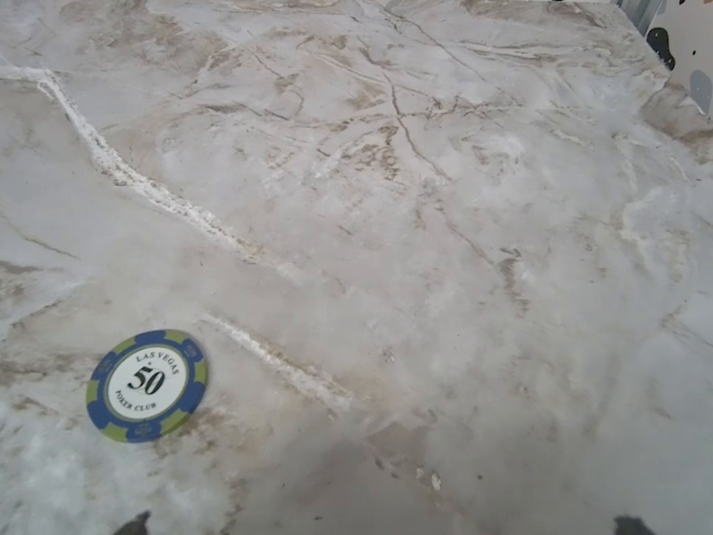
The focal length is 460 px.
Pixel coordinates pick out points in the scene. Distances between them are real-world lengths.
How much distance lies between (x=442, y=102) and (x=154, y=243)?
0.181m

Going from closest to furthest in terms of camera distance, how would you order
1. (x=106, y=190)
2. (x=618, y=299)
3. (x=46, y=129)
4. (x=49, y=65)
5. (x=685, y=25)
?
(x=618, y=299) < (x=106, y=190) < (x=46, y=129) < (x=49, y=65) < (x=685, y=25)

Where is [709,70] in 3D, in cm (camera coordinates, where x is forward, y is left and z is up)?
(34.4, -27.3, 14.1)

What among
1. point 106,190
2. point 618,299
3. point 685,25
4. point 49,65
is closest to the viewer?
point 618,299

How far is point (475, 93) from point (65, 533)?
284 millimetres

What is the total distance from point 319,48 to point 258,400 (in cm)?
23.5

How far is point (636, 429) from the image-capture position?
16.4 centimetres

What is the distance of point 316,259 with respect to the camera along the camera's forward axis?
209 mm

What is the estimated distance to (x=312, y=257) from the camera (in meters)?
0.209

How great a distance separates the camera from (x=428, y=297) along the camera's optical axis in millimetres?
197

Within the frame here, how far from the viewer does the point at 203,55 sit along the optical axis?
30.7 centimetres

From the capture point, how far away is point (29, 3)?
338 mm

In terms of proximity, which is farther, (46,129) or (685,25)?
(685,25)

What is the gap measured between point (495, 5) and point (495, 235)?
0.758ft

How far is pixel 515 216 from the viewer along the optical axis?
228 mm

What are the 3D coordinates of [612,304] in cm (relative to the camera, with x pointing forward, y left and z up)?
(19.7, -11.3, -1.5)

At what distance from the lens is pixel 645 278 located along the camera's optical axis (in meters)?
0.206

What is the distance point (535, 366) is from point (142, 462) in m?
0.145

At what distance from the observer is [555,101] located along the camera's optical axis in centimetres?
29.1

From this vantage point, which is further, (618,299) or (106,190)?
(106,190)

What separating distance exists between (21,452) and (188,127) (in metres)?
0.166

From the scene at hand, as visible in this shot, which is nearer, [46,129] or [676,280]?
[676,280]

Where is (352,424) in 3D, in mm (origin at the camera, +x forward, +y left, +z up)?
(163, 1, -52)
